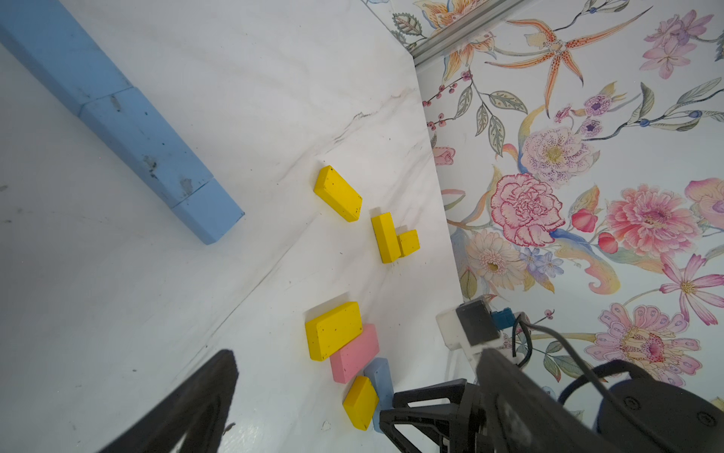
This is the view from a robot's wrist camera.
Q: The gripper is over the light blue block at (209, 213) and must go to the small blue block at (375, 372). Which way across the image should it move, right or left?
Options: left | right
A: right
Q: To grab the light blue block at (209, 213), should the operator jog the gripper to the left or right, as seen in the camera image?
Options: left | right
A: left
